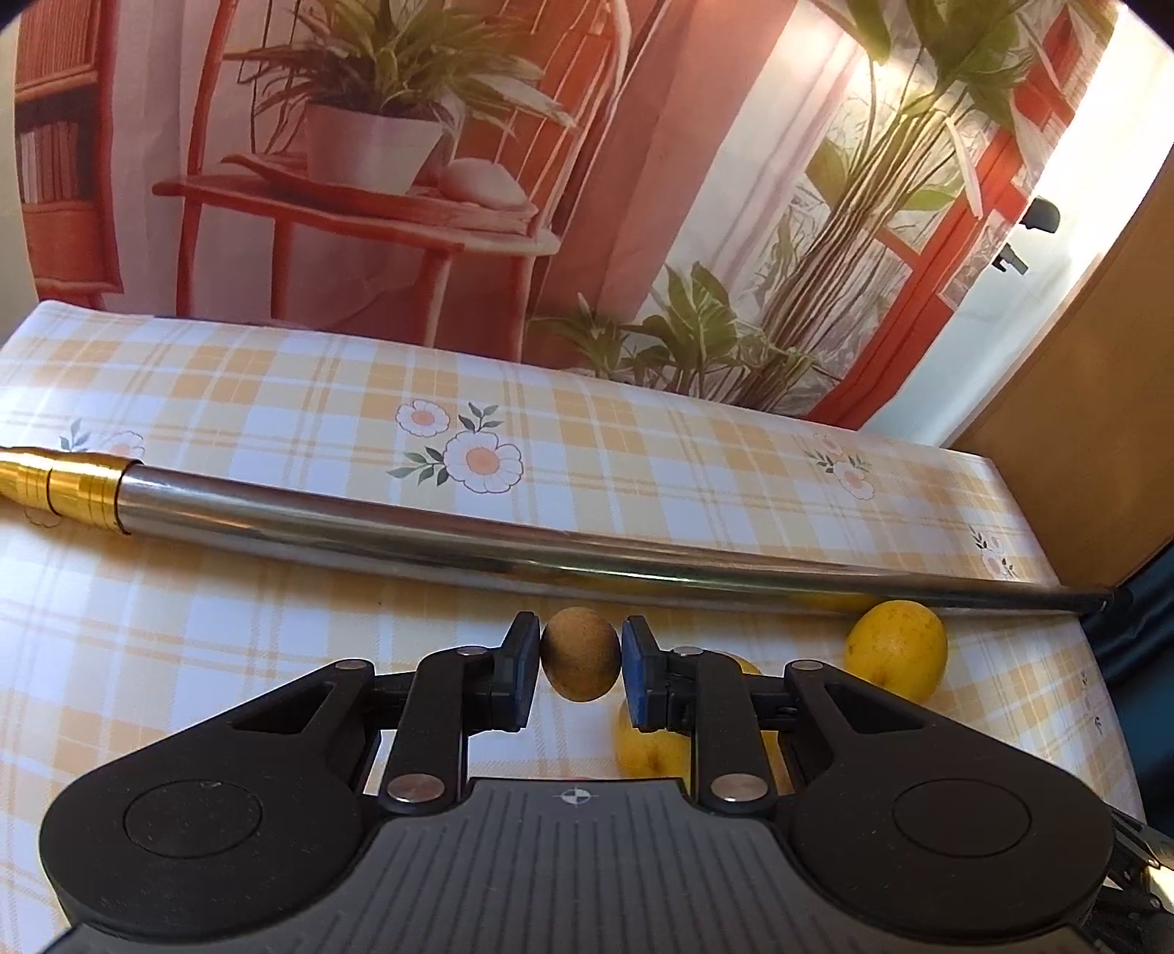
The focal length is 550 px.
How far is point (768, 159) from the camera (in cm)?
45.1
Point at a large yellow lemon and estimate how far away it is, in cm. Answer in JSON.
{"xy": [894, 647], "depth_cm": 21.4}
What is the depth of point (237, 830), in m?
0.04
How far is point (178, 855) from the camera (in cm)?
3.9
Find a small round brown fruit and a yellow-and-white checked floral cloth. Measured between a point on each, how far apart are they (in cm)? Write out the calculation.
Small round brown fruit: pixel (580, 643), depth ≈ 13.6 cm
Yellow-and-white checked floral cloth: pixel (128, 641), depth ≈ 14.8 cm
Difference in the image plane ≈ 16.7 cm
Depth difference = 14.8 − 13.6 = 1.2 cm
Straight-line distance = √(difference in the image plane² + depth difference²) = √(16.7² + 1.2²) = 16.7 cm
